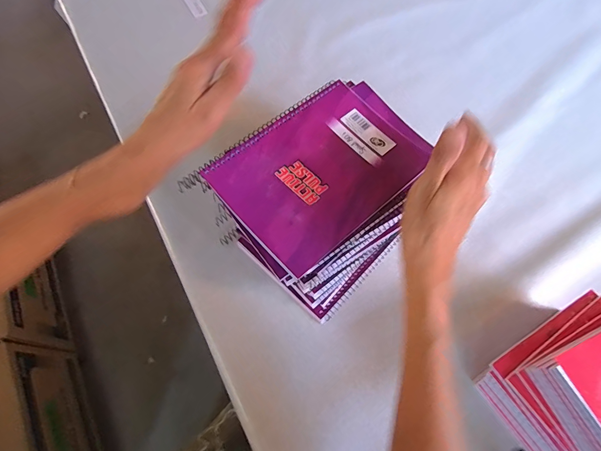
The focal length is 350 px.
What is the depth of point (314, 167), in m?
0.35
